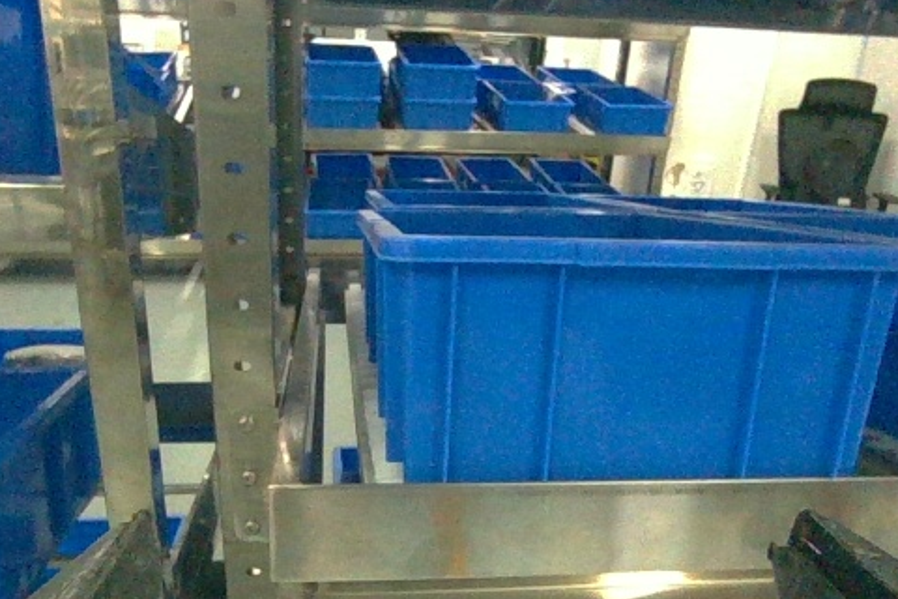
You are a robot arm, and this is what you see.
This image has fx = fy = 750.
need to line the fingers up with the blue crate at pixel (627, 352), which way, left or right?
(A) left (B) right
(B) right
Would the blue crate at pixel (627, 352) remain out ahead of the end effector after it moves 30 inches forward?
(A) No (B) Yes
(A) No
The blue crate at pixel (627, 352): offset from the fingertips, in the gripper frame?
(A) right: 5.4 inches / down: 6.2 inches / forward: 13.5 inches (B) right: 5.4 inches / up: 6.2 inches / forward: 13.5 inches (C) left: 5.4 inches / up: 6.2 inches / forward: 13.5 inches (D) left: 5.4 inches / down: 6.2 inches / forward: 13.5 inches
(A) right: 5.4 inches / down: 6.2 inches / forward: 13.5 inches
